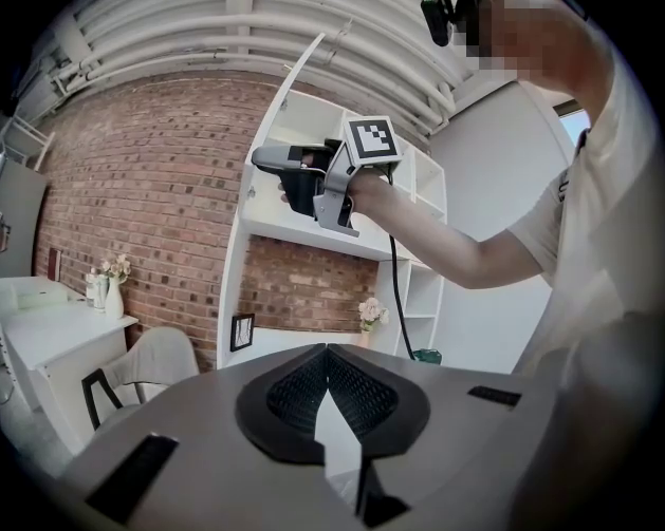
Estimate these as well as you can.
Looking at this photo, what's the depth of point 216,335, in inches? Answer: 25.9in
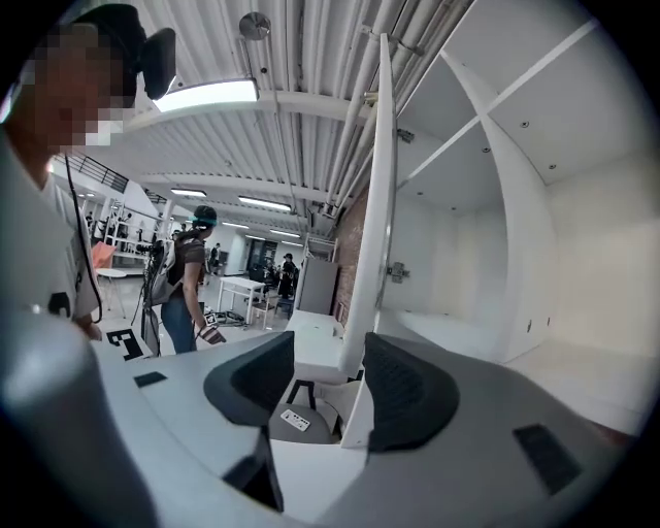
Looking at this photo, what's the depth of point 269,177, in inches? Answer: 109.9in
